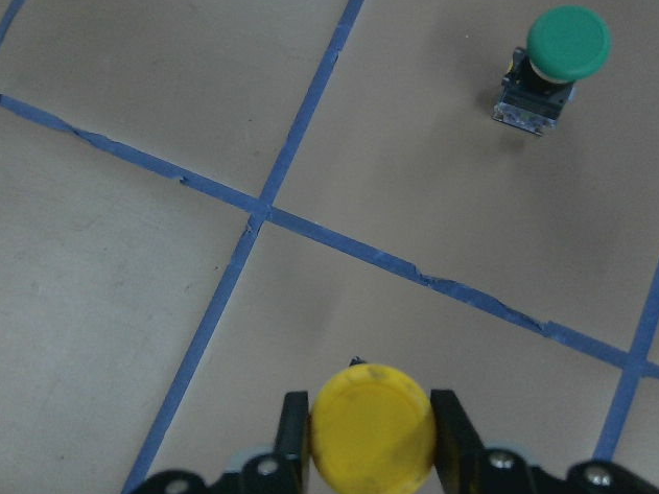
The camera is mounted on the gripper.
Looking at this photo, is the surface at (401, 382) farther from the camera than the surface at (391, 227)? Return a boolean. False
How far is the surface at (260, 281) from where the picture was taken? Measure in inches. Looks like 12.1 inches.
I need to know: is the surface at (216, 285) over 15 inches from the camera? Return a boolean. False
